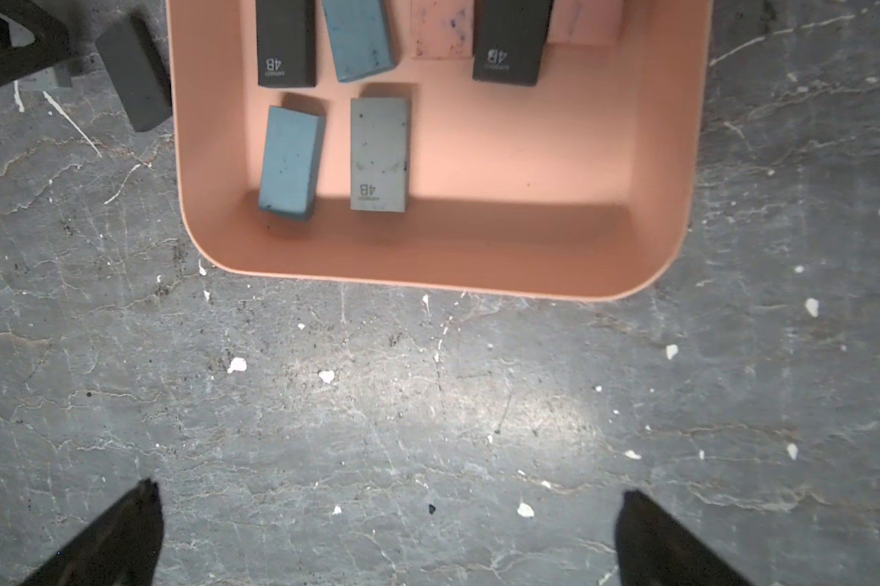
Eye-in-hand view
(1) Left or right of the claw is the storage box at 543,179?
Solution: right
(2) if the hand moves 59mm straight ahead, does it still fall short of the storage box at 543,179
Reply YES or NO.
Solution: YES.
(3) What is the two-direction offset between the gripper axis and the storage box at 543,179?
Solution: Right by 60mm, then up by 26mm.
